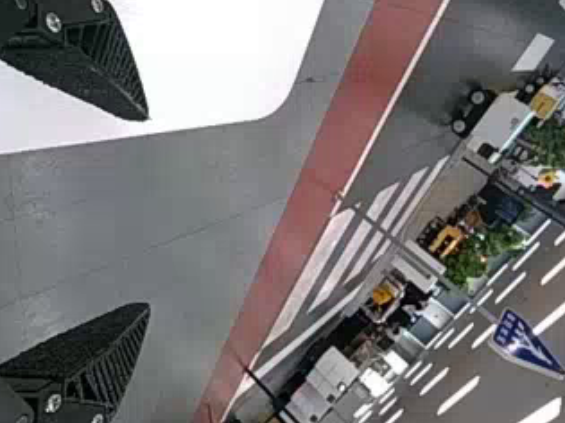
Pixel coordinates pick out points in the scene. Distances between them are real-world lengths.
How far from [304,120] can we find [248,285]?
1.523 metres

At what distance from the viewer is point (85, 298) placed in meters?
1.706

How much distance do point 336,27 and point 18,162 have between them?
1.384 metres

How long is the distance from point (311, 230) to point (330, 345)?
20.148ft

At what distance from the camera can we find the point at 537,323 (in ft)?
19.955

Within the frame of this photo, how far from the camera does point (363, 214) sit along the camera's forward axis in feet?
10.183

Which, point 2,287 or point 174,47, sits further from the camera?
point 2,287

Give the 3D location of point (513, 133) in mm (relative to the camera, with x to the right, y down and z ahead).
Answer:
(2586, -872, 4206)

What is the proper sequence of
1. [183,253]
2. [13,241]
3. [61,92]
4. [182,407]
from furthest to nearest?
[182,407], [183,253], [13,241], [61,92]

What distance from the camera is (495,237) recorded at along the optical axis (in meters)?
11.908

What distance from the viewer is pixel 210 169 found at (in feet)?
5.812

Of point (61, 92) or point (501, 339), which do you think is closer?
point (61, 92)

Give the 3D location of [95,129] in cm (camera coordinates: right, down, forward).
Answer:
(-13.2, -5.8, 28.2)

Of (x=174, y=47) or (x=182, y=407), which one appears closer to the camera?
(x=174, y=47)

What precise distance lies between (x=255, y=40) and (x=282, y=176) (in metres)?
2.003

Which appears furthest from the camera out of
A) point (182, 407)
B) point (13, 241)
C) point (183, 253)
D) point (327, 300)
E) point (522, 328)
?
point (327, 300)

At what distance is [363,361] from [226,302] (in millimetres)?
7276

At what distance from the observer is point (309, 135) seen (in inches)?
88.90

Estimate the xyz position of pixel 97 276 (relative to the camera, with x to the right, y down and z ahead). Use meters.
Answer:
(-0.780, 0.277, 1.679)

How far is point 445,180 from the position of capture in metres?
7.107

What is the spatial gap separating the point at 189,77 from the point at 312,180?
2430mm

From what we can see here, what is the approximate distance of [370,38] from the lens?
207.0 cm

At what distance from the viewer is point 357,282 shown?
23.206ft
